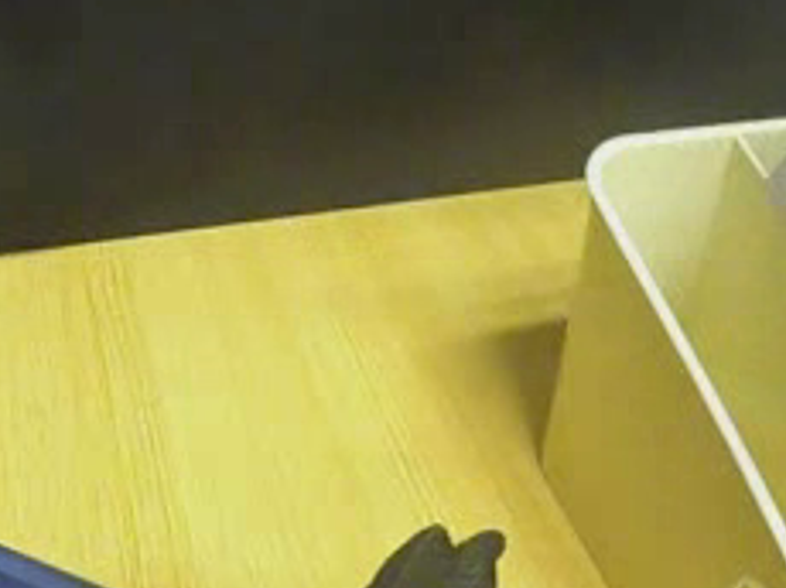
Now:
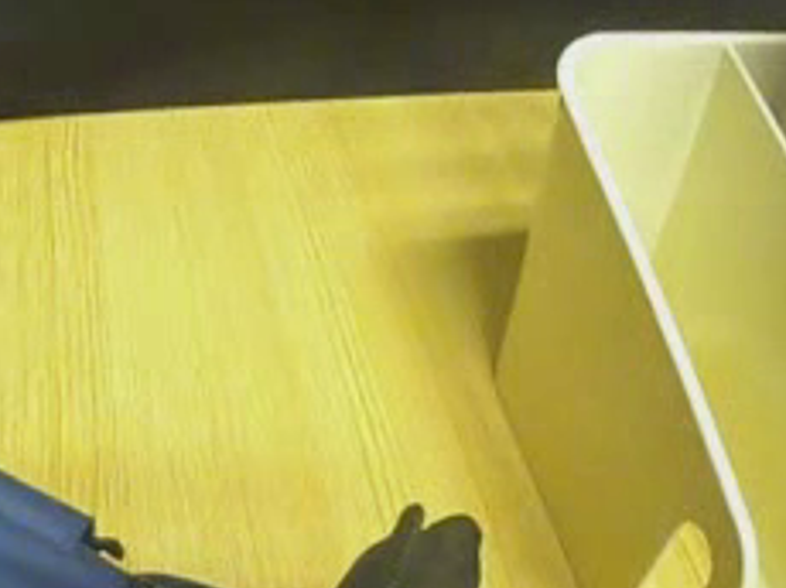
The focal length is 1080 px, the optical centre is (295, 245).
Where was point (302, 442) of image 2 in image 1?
[365, 536]
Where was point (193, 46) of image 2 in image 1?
[223, 164]
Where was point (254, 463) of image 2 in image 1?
[323, 560]
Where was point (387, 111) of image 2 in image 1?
[414, 216]
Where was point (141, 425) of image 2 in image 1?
[211, 533]
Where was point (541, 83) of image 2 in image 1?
[562, 178]
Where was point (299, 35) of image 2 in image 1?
[324, 148]
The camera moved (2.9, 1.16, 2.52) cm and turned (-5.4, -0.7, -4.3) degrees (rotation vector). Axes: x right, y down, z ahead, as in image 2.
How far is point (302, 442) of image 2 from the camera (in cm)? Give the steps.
Same point in image 1: (365, 536)
Lens distortion: too large to triangulate
Depth ≈ 48.4 cm
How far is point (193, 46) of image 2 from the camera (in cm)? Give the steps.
Same point in image 1: (223, 164)
Lens distortion: too large to triangulate
Depth ≈ 59.2 cm
